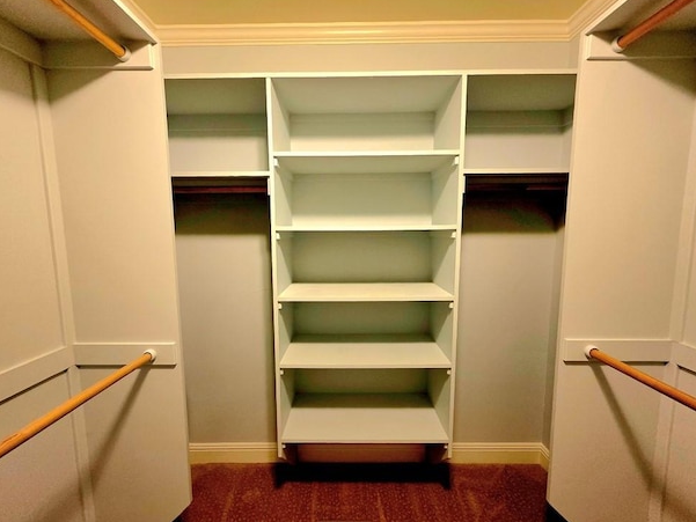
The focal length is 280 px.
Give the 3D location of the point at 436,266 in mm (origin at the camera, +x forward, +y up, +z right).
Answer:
(1647, -34, 511)

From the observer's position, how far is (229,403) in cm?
179

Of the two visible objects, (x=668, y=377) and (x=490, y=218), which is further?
(x=490, y=218)

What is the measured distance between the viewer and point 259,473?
174cm

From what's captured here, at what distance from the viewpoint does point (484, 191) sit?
1575 millimetres

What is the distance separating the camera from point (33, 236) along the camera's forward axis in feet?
3.41

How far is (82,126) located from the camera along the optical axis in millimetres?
1103

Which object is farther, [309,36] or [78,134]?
[309,36]

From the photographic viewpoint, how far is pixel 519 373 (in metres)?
1.77

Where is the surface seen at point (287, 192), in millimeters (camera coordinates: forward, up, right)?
(1573, 379, -335)

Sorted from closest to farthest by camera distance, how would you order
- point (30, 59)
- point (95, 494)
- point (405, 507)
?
point (30, 59), point (95, 494), point (405, 507)

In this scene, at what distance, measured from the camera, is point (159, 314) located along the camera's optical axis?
1190 millimetres

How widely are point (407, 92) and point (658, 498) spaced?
2104mm

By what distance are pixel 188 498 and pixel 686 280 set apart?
2276 millimetres

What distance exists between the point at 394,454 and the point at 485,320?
1035 millimetres

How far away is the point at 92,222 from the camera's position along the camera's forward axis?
44.9 inches

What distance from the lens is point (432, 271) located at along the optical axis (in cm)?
171

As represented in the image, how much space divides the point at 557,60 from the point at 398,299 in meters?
1.58

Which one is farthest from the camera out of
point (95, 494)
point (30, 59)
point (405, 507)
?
point (405, 507)

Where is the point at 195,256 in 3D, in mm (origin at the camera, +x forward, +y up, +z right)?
(1696, 27, -922)

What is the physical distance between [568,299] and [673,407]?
59 cm

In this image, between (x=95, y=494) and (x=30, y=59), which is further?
(x=95, y=494)

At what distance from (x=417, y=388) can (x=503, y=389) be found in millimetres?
536
